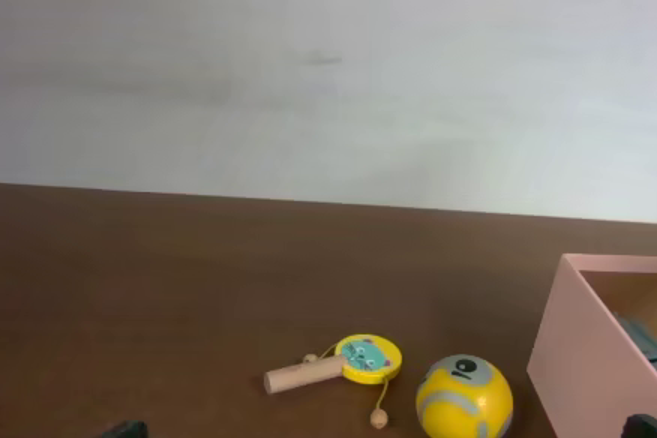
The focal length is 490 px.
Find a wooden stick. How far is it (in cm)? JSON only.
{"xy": [288, 377], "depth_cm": 32.5}
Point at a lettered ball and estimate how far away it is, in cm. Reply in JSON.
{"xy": [465, 398], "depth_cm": 27.3}
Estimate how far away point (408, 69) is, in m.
0.54
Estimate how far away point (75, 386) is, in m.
0.32
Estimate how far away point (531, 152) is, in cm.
59.8
